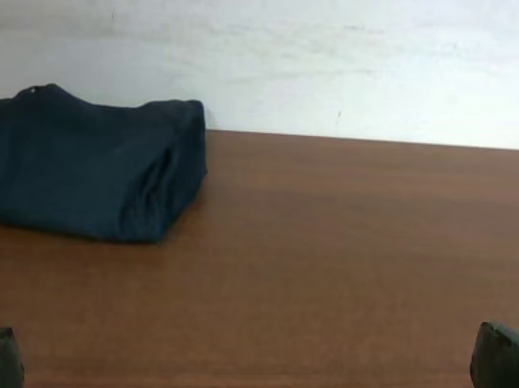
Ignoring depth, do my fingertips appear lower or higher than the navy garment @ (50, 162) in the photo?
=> lower
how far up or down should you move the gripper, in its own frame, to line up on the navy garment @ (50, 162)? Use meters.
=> down 0.094 m
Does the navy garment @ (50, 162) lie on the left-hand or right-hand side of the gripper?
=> left
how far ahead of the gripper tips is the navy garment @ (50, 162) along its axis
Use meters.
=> 0.317 m
